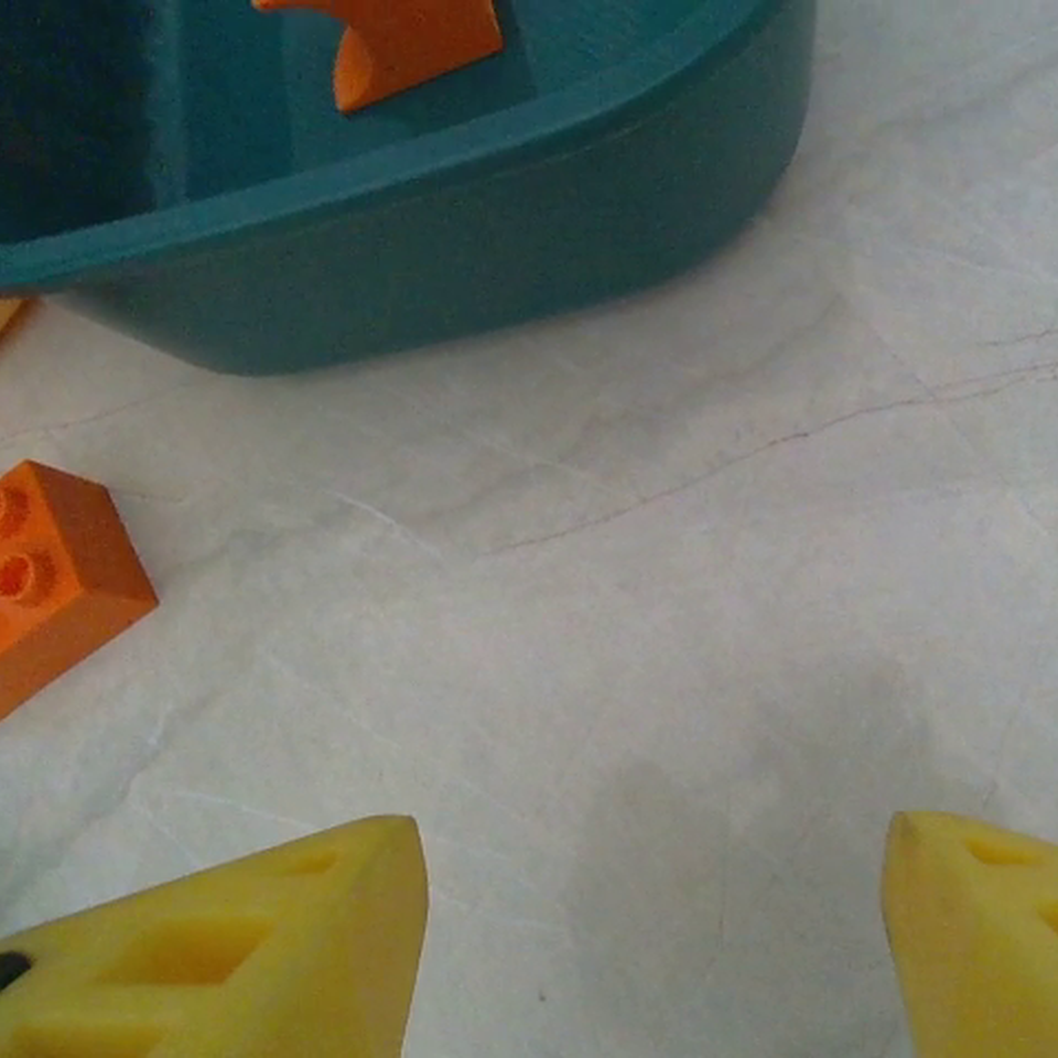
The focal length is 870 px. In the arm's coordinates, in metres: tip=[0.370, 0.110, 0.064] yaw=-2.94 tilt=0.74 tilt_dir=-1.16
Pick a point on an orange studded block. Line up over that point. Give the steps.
Orange studded block: at (42, 574)
Where the gripper would land: (711, 825)
Gap right in the picture ≈ -0.116 m
Gap up in the picture ≈ 0.044 m
Picture right, in the arm's axes = (cos(yaw), sin(yaw)) = (cos(-2.94), sin(-2.94)) = (-0.980, -0.200)
Picture up, in the arm's axes = (-sin(yaw), cos(yaw)) = (0.200, -0.980)
Move = gap right * picture right + gap up * picture up = -0.116 * (-0.980, -0.200) + 0.044 * (0.200, -0.980) = (0.122, -0.020) m
Goal = tip + move = (0.370, 0.110) + (0.122, -0.020) = (0.492, 0.090) m
Length of the move = sqrt(0.122^2 + (-0.020)^2) = 0.124 m
Lined up before the move (within 0.02 m)? 0.124 >= 0.02, so no
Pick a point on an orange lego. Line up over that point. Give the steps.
Orange lego: at (400, 45)
Where the gripper would land: (711, 825)
Gap right in the picture ≈ -0.055 m
Gap up in the picture ≈ 0.151 m
Picture right, in the arm's axes = (cos(yaw), sin(yaw)) = (cos(-2.94), sin(-2.94)) = (-0.980, -0.200)
Picture up, in the arm's axes = (-sin(yaw), cos(yaw)) = (0.200, -0.980)
Move = gap right * picture right + gap up * picture up = -0.055 * (-0.980, -0.200) + 0.151 * (0.200, -0.980) = (0.084, -0.137) m
Goal = tip + move = (0.370, 0.110) + (0.084, -0.137) = (0.454, -0.027) m
Length of the move = sqrt(0.084^2 + (-0.137)^2) = 0.161 m
Lined up before the move (within 0.02 m)? 0.161 >= 0.02, so no
